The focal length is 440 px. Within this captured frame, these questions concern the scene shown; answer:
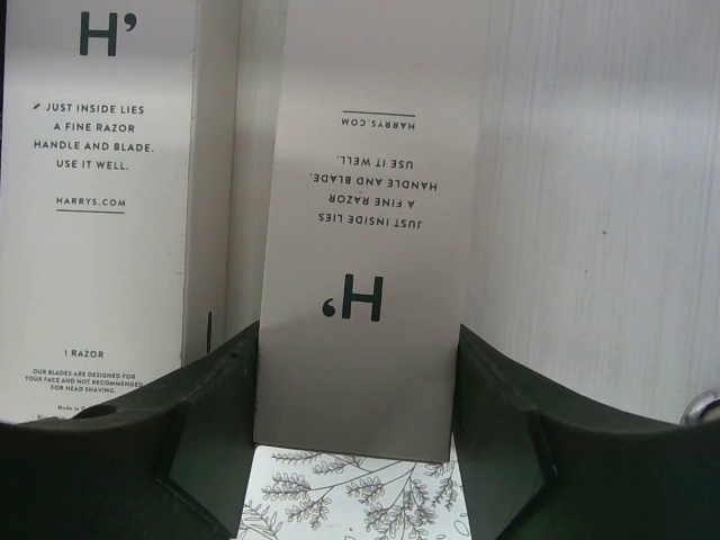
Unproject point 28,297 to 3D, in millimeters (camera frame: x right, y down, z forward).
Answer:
(-94, 6, 124)

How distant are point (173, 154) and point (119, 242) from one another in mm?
29

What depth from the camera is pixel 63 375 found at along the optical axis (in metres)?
0.124

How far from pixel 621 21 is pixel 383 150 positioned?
0.324 feet

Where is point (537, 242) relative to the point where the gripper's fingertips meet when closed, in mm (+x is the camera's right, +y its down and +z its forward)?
(62, -30, 1)

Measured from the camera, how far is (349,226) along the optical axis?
4.79 inches

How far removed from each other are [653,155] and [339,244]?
0.112 m

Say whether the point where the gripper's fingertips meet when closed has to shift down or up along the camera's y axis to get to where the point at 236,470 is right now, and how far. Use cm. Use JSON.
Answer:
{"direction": "down", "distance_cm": 3.1}

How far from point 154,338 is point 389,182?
78 millimetres

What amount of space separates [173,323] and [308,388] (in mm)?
42

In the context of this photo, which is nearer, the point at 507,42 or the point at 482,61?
the point at 482,61

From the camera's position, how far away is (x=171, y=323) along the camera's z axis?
4.83 inches

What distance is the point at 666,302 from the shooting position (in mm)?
149

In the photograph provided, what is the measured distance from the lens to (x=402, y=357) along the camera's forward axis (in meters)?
0.122

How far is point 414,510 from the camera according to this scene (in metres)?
0.222

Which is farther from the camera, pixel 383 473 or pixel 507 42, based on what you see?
pixel 383 473

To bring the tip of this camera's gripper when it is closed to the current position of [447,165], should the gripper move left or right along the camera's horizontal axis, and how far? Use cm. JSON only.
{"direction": "right", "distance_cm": 2.5}

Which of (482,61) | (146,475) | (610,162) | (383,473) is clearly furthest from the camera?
(383,473)

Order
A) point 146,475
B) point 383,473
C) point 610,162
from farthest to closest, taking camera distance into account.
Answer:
point 383,473 → point 610,162 → point 146,475

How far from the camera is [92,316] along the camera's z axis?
123 mm

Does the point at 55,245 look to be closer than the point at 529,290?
Yes

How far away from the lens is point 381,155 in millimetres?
121

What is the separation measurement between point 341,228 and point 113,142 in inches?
2.69

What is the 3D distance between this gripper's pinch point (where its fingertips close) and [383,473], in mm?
110

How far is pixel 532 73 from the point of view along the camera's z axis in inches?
5.84

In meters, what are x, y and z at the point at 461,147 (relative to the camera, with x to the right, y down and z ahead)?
(0.027, -0.034, 0.119)

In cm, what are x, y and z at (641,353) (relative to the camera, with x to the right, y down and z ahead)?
(9.6, 2.7, 15.0)
